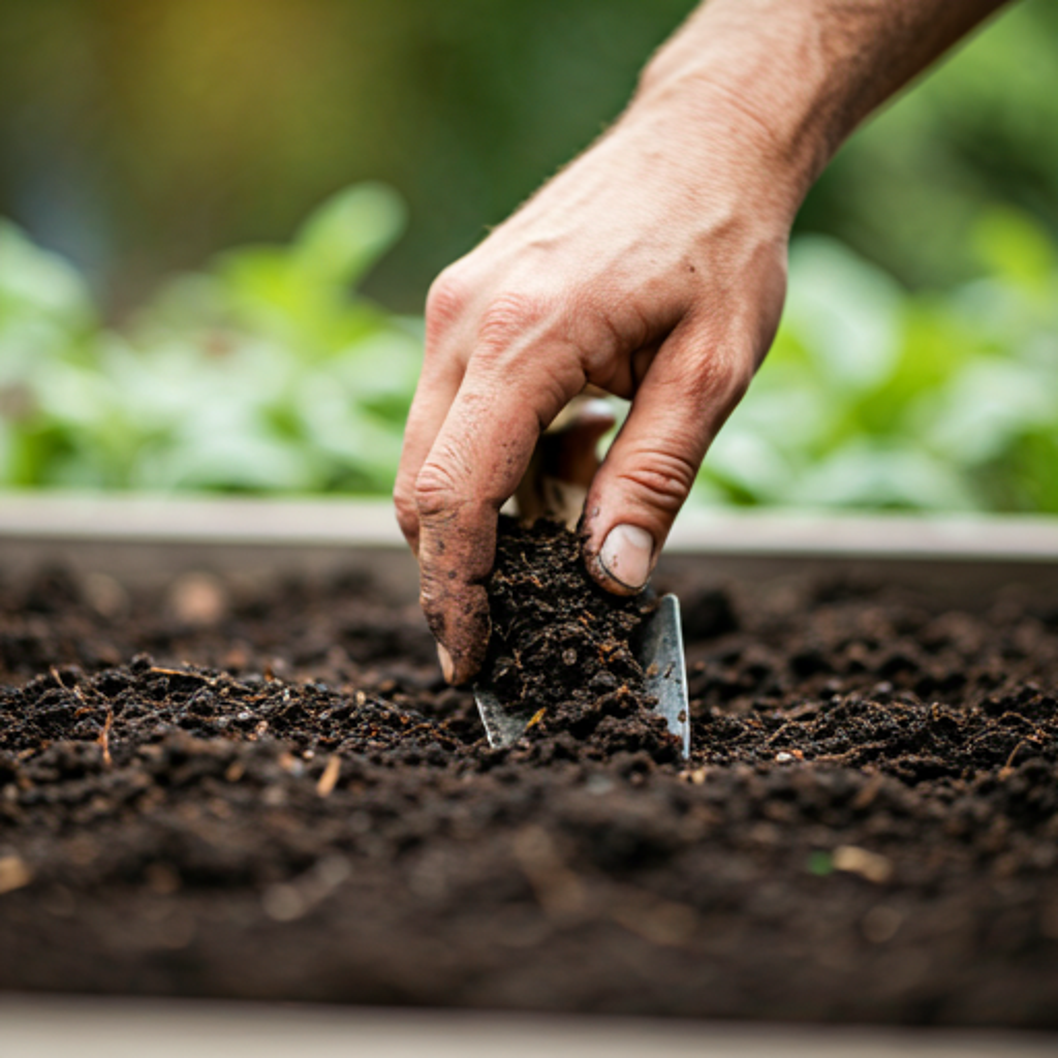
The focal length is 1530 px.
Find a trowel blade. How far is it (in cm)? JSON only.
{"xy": [654, 666], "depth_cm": 48.1}
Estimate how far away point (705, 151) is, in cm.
47.1
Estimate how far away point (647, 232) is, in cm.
45.5
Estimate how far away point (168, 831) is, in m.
0.38
